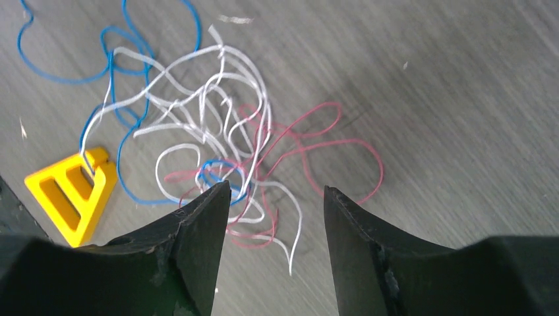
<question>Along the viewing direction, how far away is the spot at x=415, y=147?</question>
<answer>I'd estimate 0.173 m.</answer>
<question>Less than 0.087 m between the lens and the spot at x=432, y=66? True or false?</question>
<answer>False.</answer>
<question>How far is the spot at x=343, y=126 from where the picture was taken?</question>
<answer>The camera is 0.186 m from the spot at x=343, y=126.</answer>
